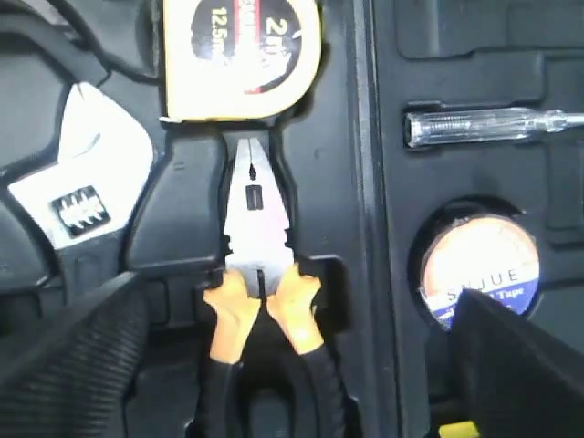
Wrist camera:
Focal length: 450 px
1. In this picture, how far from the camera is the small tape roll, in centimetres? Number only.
18.7
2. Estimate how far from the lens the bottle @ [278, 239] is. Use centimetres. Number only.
Not in the image
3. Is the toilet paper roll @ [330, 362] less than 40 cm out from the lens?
Can't see any toilet paper roll
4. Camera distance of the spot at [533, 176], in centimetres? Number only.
20.2
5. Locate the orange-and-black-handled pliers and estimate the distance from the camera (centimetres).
[260, 237], 18.1 cm
